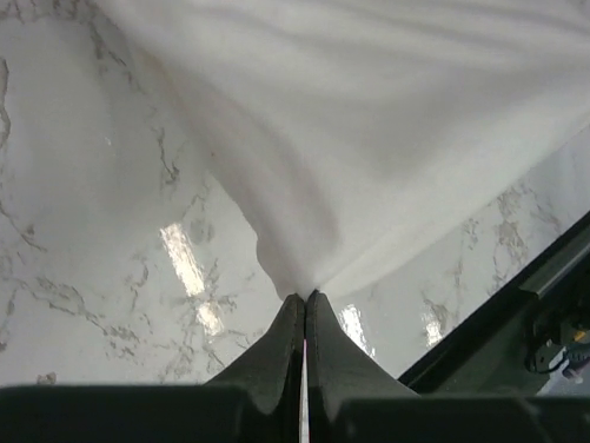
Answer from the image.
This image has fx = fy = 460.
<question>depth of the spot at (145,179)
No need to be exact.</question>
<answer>roughly 207 mm</answer>
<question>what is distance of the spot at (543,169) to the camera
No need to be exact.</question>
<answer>roughly 402 mm</answer>
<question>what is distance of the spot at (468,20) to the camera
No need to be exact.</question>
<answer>roughly 227 mm</answer>
